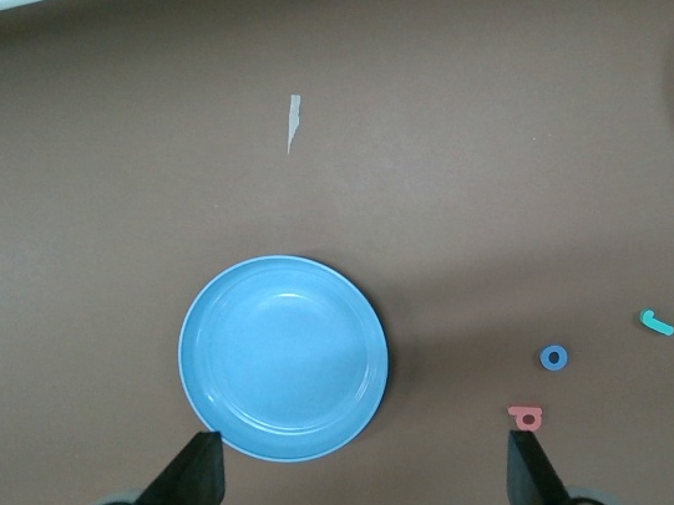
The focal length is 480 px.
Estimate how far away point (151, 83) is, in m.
0.456
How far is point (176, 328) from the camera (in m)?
0.475
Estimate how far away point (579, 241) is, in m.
0.451
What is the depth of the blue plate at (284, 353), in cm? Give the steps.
Real span ≈ 19.6 cm
Edges: (178, 358), (386, 358)
Span in pixels = 386 - 178 = 208 px
Depth = focal length × real span / span in pixels = 480 × 19.6 / 208 = 45.2 cm
